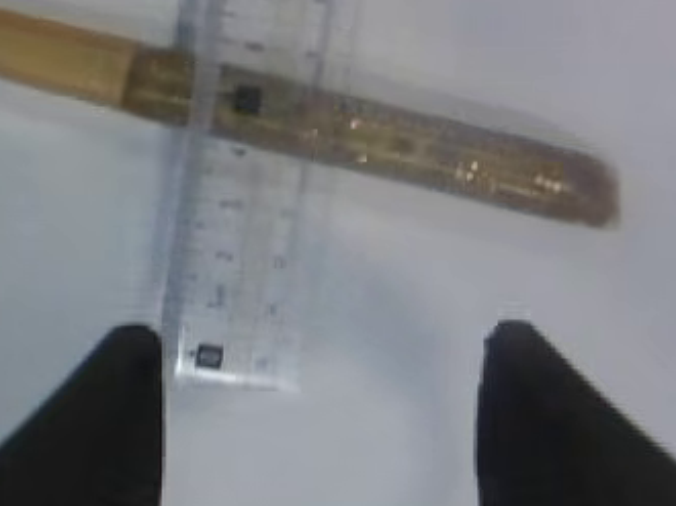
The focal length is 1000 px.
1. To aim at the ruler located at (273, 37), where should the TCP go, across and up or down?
Correction is 1 cm to the left and 2 cm up.
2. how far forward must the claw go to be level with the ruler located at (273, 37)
Close to 9 cm.
